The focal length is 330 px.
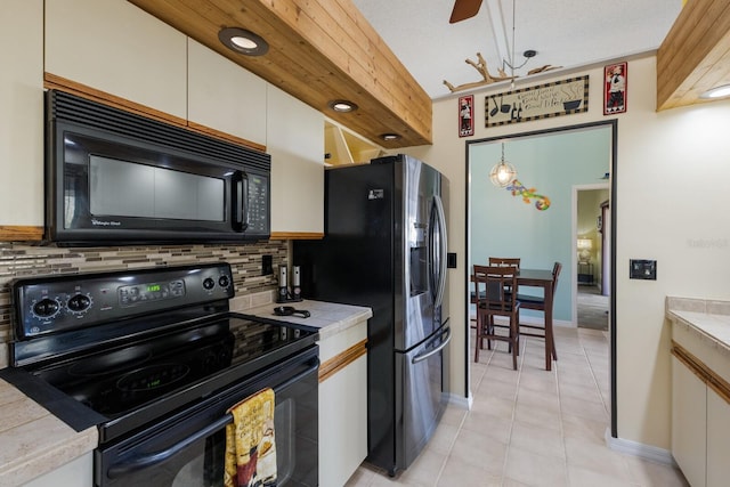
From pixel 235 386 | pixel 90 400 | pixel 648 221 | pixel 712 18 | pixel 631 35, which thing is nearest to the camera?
pixel 90 400

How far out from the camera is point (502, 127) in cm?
238

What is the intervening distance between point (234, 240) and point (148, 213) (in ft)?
1.19

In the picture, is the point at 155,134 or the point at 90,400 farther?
the point at 155,134

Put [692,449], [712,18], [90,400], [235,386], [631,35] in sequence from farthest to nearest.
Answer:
[631,35], [692,449], [712,18], [235,386], [90,400]

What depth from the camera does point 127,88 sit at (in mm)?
1072

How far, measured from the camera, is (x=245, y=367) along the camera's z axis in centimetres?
108

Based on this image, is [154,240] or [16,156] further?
[154,240]

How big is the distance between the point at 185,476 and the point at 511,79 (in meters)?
2.63

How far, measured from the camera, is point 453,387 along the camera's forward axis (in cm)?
259

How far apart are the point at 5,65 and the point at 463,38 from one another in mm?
2987

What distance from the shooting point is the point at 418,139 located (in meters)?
2.56

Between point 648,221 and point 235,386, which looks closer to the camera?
point 235,386

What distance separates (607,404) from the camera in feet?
8.52

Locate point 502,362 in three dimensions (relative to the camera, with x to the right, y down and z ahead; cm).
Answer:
(143, 124, 348)

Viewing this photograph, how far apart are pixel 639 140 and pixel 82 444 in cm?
275

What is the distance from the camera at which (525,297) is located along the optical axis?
382 cm

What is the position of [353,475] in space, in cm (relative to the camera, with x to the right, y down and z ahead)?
(-7, 128, 185)

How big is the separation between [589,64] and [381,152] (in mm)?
1452

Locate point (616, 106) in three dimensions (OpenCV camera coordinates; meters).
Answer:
(1.53, -0.83, 2.03)

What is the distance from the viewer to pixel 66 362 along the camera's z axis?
108 cm

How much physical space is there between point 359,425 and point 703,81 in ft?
7.79

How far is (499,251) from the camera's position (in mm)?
5309
